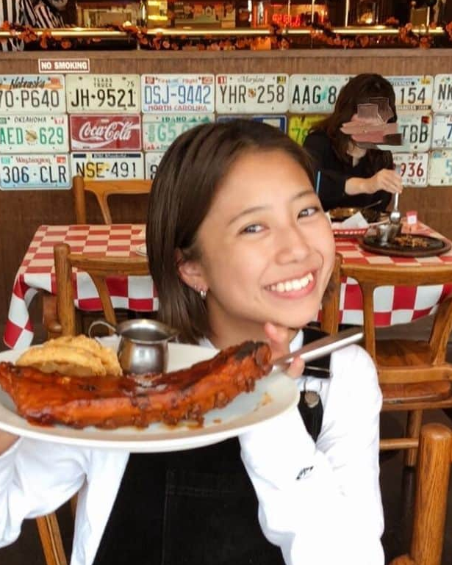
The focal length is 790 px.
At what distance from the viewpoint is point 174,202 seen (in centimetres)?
150

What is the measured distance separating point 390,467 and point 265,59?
2.53m

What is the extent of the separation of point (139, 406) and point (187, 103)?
3995mm

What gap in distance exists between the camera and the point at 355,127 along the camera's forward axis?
3808mm

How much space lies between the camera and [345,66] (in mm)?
4807

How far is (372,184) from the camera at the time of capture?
12.2 feet

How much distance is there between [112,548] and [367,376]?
536mm

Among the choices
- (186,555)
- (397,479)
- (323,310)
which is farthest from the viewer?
(397,479)

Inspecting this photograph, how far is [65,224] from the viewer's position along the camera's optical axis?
4915 mm

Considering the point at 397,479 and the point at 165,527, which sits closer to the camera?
the point at 165,527

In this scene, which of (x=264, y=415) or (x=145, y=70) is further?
(x=145, y=70)

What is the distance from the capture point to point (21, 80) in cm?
467

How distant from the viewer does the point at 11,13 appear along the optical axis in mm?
5668

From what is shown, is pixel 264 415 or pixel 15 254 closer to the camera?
pixel 264 415

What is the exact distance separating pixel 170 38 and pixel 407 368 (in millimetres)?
2884

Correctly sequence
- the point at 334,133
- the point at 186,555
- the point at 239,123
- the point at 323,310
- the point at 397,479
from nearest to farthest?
the point at 186,555, the point at 239,123, the point at 323,310, the point at 397,479, the point at 334,133

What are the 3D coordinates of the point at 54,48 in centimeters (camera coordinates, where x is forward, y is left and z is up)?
(480, 102, 138)

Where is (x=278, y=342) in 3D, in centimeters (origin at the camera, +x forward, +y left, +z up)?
(119, -8, -9)

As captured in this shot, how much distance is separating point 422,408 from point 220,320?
5.21ft

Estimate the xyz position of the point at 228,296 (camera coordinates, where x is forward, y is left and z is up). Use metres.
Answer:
(1.42, 0.00, -0.03)

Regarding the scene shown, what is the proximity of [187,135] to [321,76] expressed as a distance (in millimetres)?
3470

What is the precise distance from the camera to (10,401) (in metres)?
1.03

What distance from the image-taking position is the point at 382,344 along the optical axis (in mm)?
3287
